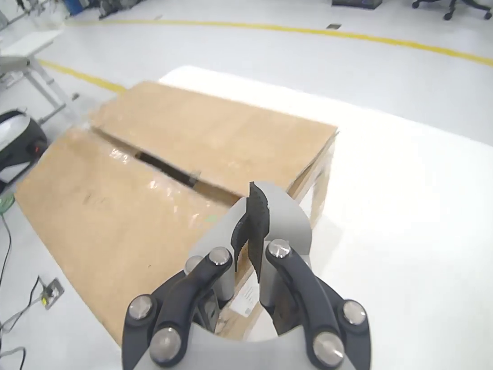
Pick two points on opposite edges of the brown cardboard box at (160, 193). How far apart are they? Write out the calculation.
Actual size ≈ 25.4 cm
Opposite edges: (55, 259), (289, 115)
Size in pixels = sqrt((289 - 55)^2 + (259 - 115)^2) = 275 px
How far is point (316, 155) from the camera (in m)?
0.183
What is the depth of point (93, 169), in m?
0.225
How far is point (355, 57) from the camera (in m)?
1.593
